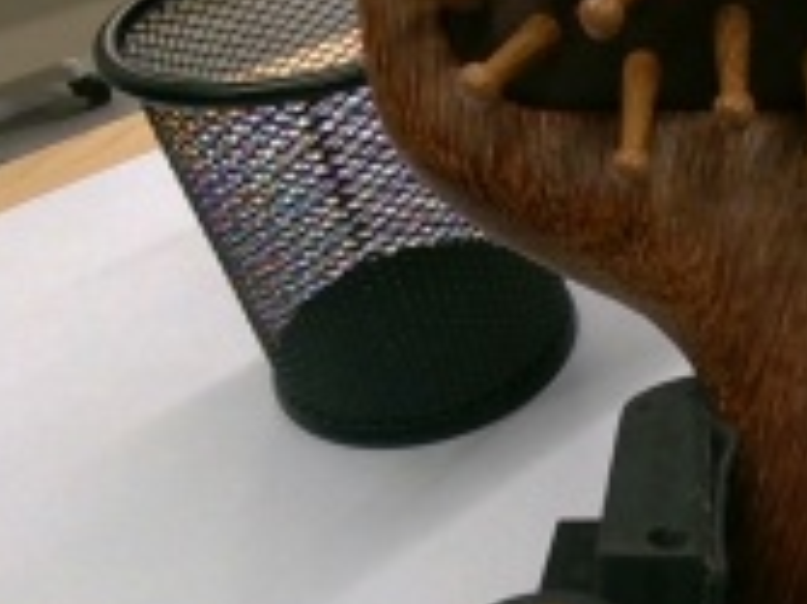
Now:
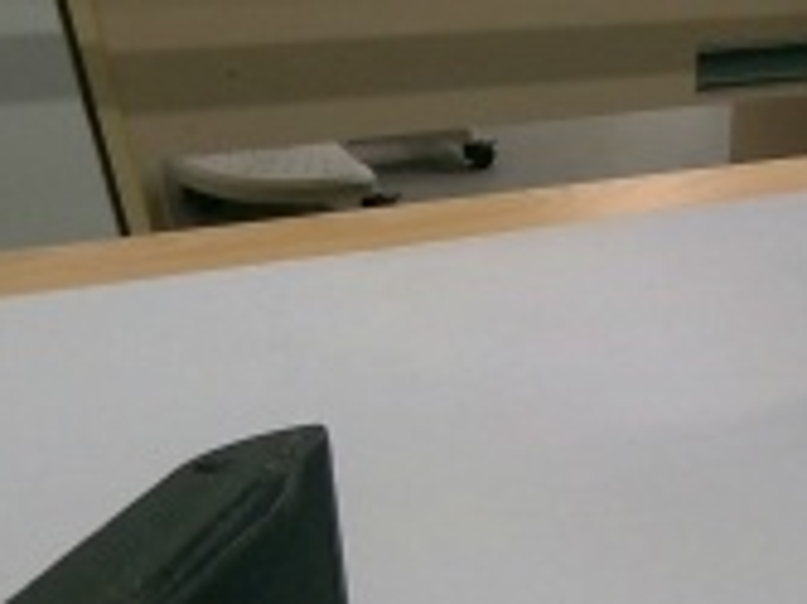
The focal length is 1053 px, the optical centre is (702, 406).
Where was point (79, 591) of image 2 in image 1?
on the gripper
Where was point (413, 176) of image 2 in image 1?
[18, 134]
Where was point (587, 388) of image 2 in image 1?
out of view
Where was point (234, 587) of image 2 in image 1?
on the gripper
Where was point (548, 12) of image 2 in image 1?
out of view
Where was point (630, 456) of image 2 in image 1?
out of view
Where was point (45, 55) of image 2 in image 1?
out of view
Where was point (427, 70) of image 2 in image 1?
out of view
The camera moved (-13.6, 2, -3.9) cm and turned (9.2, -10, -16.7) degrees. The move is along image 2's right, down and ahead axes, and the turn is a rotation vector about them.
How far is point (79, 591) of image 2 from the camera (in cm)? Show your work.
Match in image 1: it moves with the camera, so can't triangulate
Depth ≈ 6.6 cm
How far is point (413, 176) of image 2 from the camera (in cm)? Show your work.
Match in image 1: (18, 134)
Lens distortion: too large to triangulate
Depth ≈ 208.9 cm
